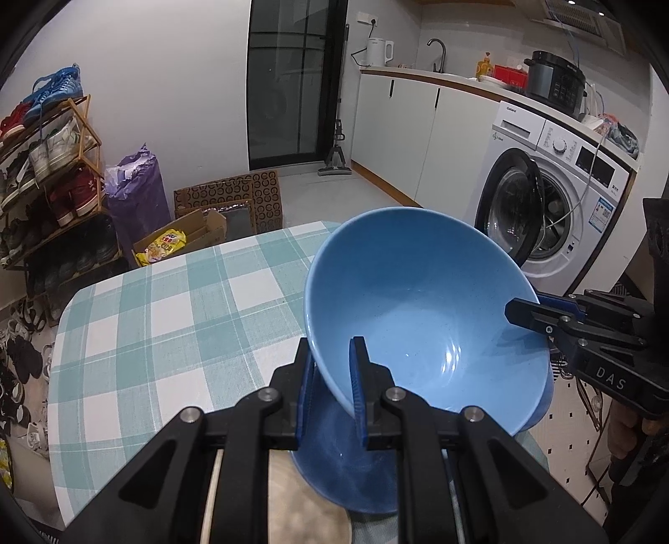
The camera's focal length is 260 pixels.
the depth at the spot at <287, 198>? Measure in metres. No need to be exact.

The spot at <287, 198> lies at roughly 1.58 meters from the camera.

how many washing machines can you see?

just one

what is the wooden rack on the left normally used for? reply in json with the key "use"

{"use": "storing shoes"}

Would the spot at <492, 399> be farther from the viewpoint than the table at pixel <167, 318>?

no

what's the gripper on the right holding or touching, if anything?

a blue bowl

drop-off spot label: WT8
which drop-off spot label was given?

WT8

